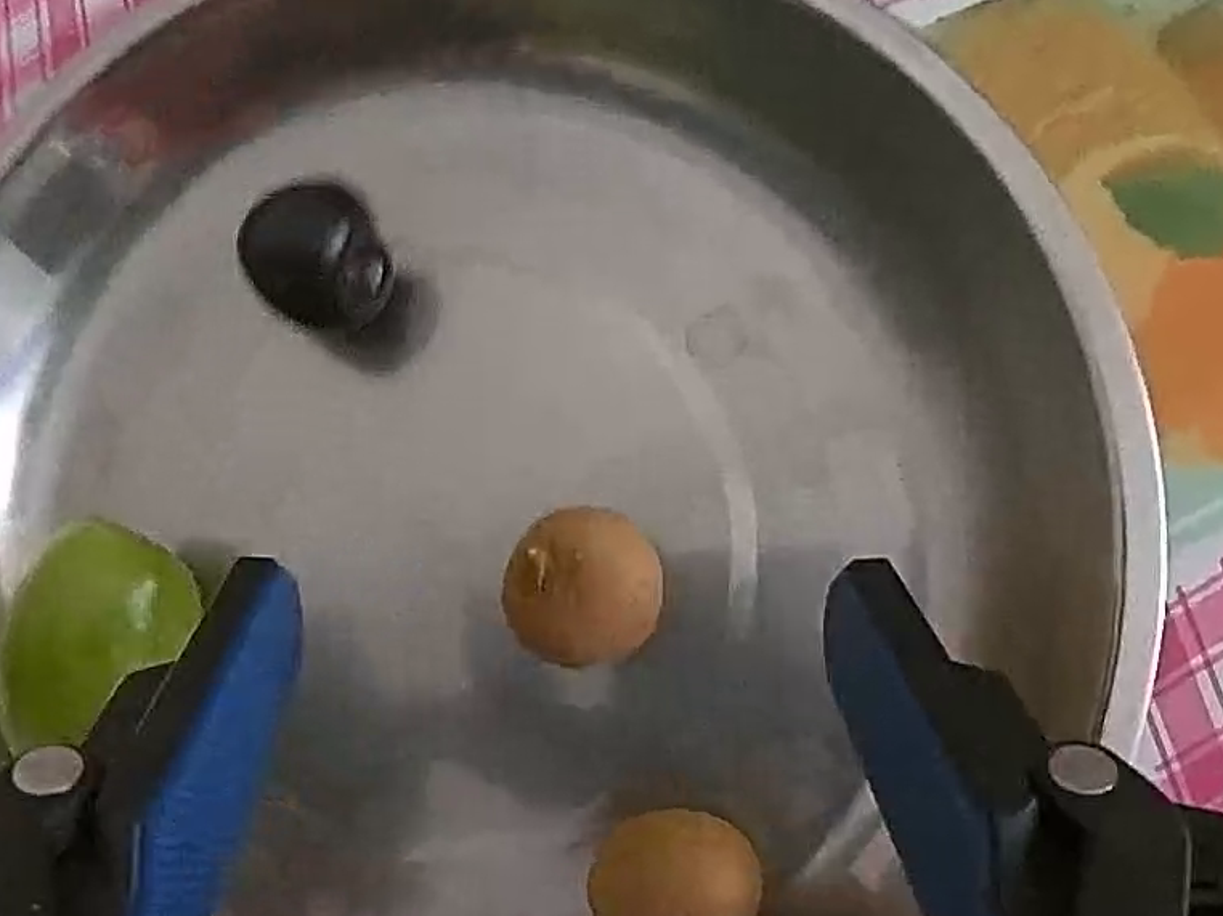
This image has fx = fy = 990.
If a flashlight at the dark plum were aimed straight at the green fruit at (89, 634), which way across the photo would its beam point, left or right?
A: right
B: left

B

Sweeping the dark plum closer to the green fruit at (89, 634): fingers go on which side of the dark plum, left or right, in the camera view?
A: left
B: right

B

